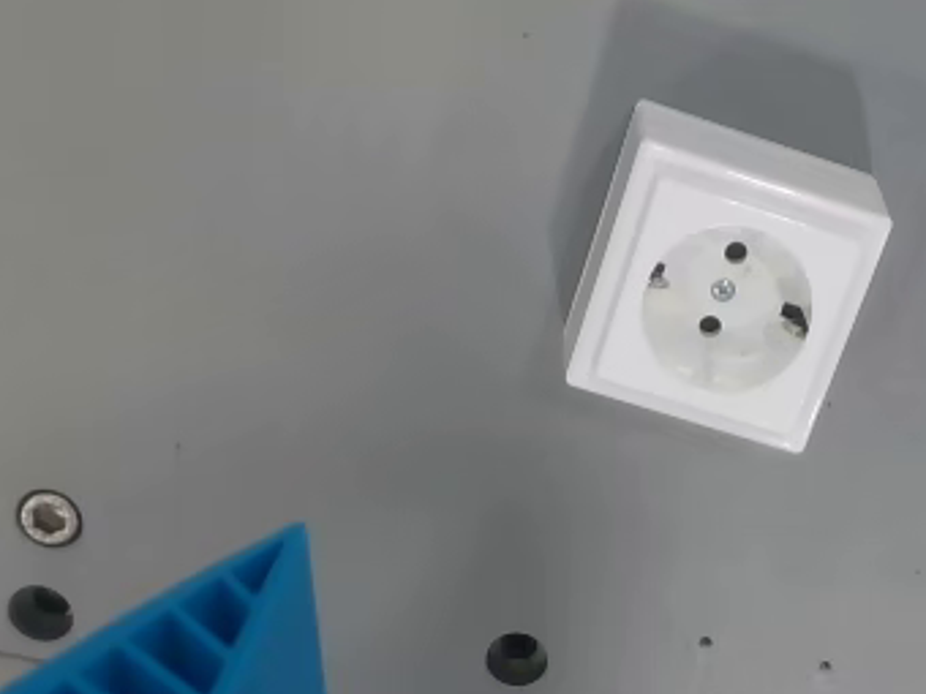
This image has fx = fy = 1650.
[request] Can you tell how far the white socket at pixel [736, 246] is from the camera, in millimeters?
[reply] Roughly 395 mm from the viewpoint.
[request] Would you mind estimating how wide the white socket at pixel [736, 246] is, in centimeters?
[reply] Best guess: 6.3 cm.
